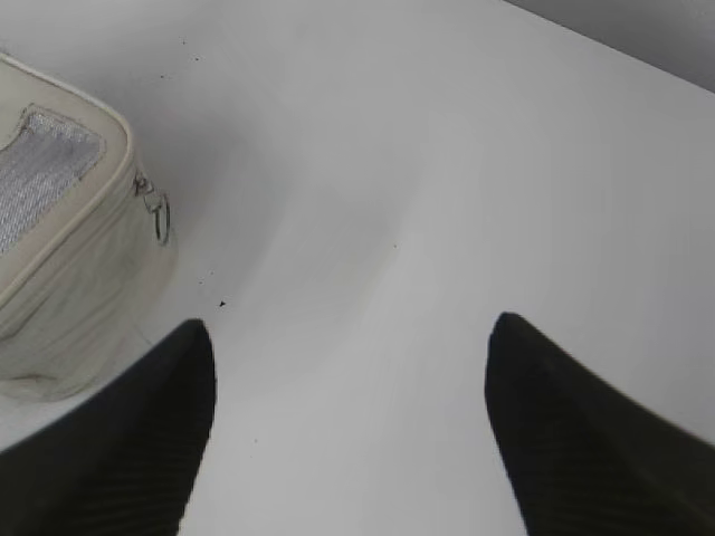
1. Distance from the bag near (x=67, y=257) to the spot at pixel (x=428, y=259), in millimeters? A rough figure will do.
227 mm.
2. Between the spot at pixel (x=513, y=65) and the spot at pixel (x=85, y=294), what's the distance, in millimeters? A rough figure will do.
363 mm.
3. Let me know whether the bag near (x=67, y=257) is farther from the camera than 400 mm. True or false?
False.
4. distance camera the spot at pixel (x=513, y=65)
I need it in millimeters. A rough figure will do.
451 mm.
5. Camera distance of the spot at pixel (x=36, y=118), in millimeters? A rough figure will do.
249 mm.
6. The spot at pixel (x=446, y=101) to the spot at pixel (x=36, y=118), how far, in millimeters? A rough figure will do.
286 mm.
7. Of the two, the spot at pixel (x=220, y=259) and the spot at pixel (x=85, y=294), which is closest to the camera?
The spot at pixel (x=85, y=294).
8. The spot at pixel (x=446, y=101) further away than the spot at pixel (x=7, y=180)? True or false?
True.
